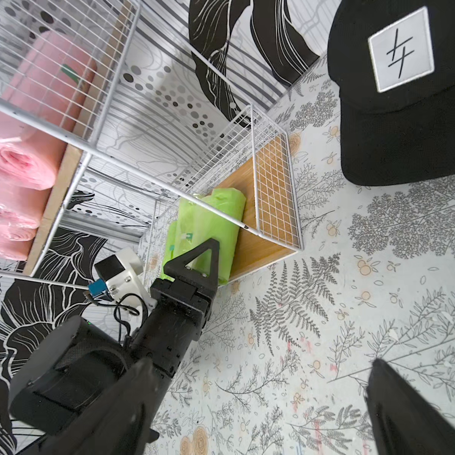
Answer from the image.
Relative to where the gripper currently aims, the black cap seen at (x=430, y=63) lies 14.9 cm right and 10.8 cm up.
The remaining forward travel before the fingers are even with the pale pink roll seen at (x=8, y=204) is 14.1 cm.
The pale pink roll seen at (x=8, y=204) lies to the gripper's left.
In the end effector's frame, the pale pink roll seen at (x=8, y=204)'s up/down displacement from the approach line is 0.6 cm up.
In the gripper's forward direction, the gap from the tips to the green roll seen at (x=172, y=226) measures 38.8 cm.
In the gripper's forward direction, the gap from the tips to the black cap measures 20.4 cm.
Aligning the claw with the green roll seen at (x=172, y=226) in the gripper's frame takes 18.0 cm left and 13.6 cm down.
